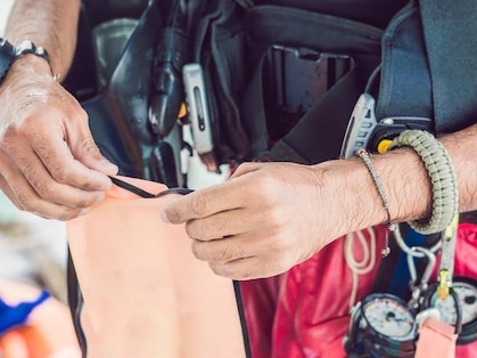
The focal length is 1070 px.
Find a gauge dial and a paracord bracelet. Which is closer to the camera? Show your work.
Gauge dial: pixel (465, 301), depth ≈ 82.0 cm
Paracord bracelet: pixel (437, 179), depth ≈ 72.3 cm
Comparison: 72.3 < 82.0
Answer: paracord bracelet
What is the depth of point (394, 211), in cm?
73.1
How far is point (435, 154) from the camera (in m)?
0.725
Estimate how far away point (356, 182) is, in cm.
72.6
